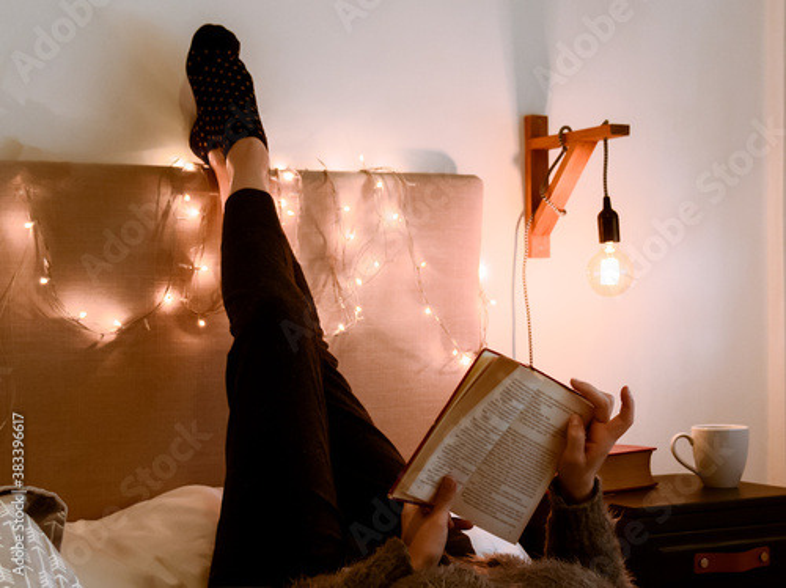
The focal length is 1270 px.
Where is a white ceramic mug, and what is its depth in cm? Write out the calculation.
Position in the image: (716, 453)
Opposite edges: (672, 437), (744, 464)
Size in pixels = √((744 - 672)² + (464 - 437)²) = 77 px
Real size ≈ 11.5 cm
Depth = focal length · real size / size in pixels = 1270 · 11.5 / 77 = 189.7 cm
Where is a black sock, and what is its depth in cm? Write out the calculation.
Position in the image: (220, 93)
Opposite edges: (213, 25), (227, 153)
Size in pixels = √((227 - 213)² + (153 - 25)²) = 129 px
Real size ≈ 18.7 cm
Depth = focal length · real size / size in pixels = 1270 · 18.7 / 129 = 184.1 cm
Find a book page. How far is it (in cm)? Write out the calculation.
Position in the image: (521, 458)
Opposite edges: (484, 529), (558, 384)
Size in pixels = √((558 - 484)² + (529 - 384)²) = 163 px
Real size ≈ 19.4 cm
Depth = focal length · real size / size in pixels = 1270 · 19.4 / 163 = 151.2 cm
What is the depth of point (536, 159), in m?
2.154
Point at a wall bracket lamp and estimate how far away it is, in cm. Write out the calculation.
Position in the image: (561, 175)
Opposite edges: (528, 255), (572, 131)
Size in pixels = √((572 - 528)² + (255 - 131)²) = 132 px
Real size ≈ 22.1 cm
Depth = focal length · real size / size in pixels = 1270 · 22.1 / 132 = 212.6 cm
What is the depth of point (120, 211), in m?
1.802
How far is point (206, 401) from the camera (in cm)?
183.1
